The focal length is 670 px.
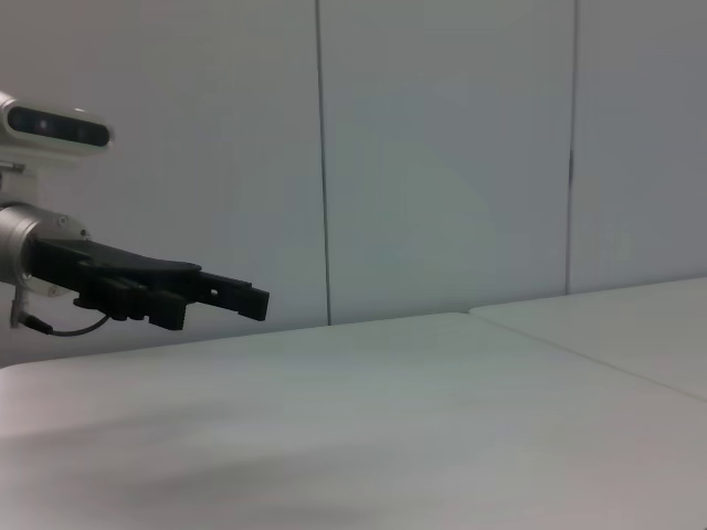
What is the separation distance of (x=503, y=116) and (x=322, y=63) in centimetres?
27.5

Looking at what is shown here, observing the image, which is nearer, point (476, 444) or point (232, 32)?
point (476, 444)

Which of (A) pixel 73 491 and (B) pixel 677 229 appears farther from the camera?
(B) pixel 677 229

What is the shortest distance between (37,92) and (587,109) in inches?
29.04

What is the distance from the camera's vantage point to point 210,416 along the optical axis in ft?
1.926

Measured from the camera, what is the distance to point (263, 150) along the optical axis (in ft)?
2.758

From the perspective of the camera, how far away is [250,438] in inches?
21.09

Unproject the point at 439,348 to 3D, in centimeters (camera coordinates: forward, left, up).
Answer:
(78.4, -9.2, -9.6)

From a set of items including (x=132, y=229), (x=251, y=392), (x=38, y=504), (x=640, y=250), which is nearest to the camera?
(x=38, y=504)

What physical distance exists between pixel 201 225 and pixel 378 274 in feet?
0.826

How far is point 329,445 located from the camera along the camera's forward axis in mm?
516

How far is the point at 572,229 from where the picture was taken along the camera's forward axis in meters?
1.037

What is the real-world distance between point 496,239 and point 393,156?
0.687 feet

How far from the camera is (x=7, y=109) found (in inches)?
16.71

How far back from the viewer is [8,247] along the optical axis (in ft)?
1.423

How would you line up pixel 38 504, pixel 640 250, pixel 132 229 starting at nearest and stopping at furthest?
1. pixel 38 504
2. pixel 132 229
3. pixel 640 250

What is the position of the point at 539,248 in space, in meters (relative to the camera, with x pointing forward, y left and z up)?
(1.023, -0.272, 0.027)

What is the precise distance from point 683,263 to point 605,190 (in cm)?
22.5

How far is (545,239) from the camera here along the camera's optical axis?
3.357 feet

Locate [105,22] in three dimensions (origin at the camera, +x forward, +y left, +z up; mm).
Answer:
(750, 284, 271)

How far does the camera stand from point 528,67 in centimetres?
94.9

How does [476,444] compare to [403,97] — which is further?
[403,97]

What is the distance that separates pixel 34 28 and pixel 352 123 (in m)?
0.377
